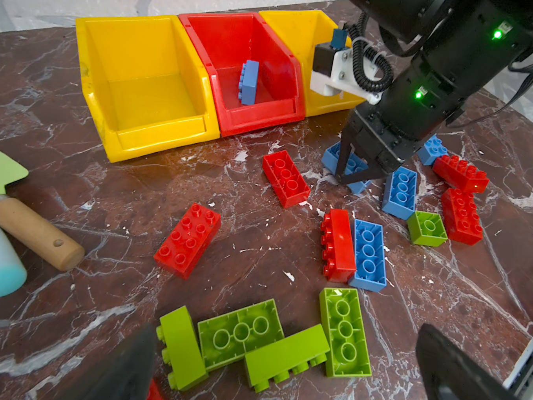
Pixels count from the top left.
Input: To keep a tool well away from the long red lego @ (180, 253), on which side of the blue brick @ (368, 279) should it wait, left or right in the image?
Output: right
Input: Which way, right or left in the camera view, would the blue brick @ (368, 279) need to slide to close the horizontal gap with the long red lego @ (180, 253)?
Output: left
